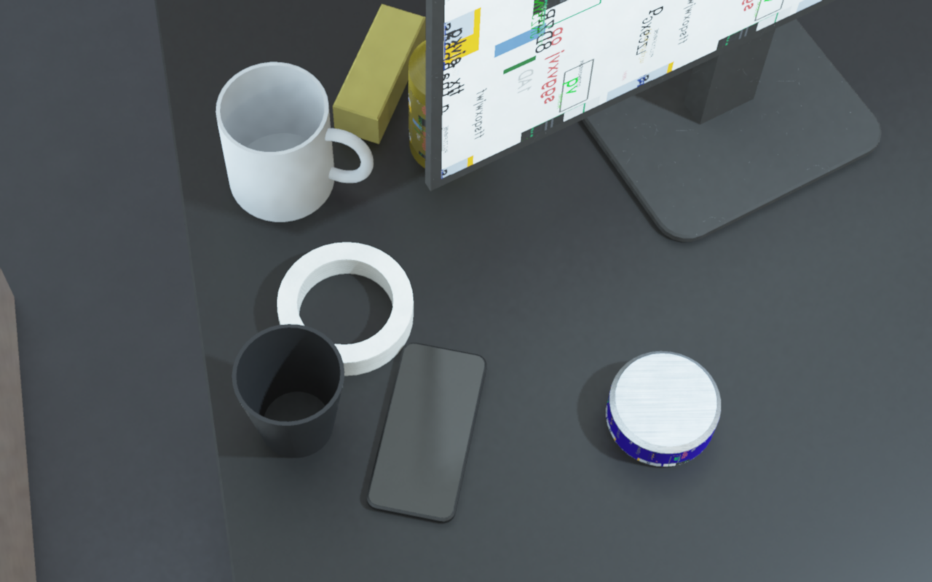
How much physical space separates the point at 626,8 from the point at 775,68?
315mm

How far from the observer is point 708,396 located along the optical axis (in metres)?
1.251

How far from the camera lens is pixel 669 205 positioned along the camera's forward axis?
1.358 meters

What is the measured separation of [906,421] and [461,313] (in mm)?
359

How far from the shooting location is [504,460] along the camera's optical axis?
1.260m

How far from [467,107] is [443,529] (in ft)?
1.046

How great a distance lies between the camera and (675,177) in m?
1.371

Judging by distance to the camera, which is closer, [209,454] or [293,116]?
[293,116]

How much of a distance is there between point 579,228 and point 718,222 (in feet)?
0.374

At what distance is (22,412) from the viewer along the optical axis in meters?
2.020

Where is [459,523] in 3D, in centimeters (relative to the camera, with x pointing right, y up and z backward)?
(-0.5, -17.5, -123.6)

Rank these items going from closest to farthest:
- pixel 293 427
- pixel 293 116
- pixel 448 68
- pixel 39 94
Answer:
pixel 448 68 → pixel 293 427 → pixel 293 116 → pixel 39 94

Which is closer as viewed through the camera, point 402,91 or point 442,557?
point 442,557

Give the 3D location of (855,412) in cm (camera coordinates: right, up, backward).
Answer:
(30.4, -9.5, -128.6)

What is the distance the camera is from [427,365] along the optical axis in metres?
1.287

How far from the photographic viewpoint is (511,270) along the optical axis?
1.338 metres

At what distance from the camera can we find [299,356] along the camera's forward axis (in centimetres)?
123.8

